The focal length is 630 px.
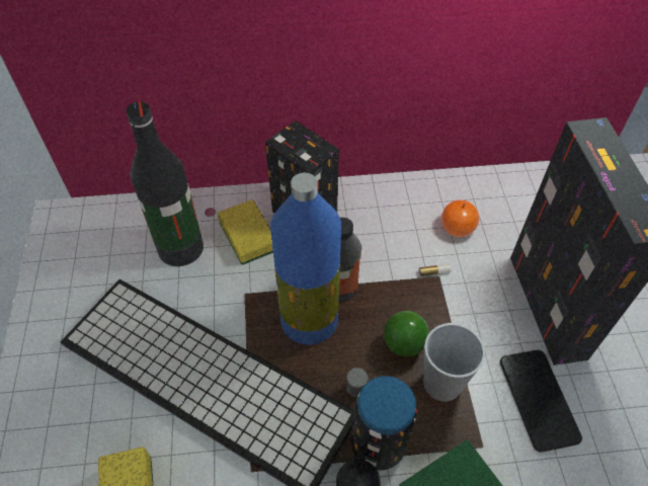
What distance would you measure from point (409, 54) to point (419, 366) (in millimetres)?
557

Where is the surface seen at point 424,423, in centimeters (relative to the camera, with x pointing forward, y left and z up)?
(86.5, -13.9, -24.9)

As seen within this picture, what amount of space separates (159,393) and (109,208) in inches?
14.97

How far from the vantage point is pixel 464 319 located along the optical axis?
96.5 centimetres

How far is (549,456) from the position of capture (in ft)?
2.757

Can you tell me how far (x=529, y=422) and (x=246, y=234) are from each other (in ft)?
1.680

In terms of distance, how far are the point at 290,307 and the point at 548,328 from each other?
1.253 feet

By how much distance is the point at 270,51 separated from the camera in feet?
3.565

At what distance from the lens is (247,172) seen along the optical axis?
1.322 m

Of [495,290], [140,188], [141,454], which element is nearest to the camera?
[141,454]

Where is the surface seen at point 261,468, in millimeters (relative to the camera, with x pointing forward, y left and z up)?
(819, 81, -294)

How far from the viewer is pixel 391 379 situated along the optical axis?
2.460ft

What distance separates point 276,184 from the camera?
3.332 ft

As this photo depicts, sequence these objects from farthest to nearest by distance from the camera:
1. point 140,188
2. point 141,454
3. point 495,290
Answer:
point 495,290
point 140,188
point 141,454

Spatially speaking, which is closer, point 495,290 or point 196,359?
point 196,359

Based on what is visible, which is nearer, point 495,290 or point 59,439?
point 59,439

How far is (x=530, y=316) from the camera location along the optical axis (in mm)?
968

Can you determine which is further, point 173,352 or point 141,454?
point 173,352

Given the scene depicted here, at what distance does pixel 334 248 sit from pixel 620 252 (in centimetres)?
32.8

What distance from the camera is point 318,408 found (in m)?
0.860

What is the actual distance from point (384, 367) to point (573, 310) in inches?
10.75

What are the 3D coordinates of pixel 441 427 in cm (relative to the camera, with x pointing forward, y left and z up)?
(86.2, -16.2, -25.4)

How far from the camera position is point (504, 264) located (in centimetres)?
102.6
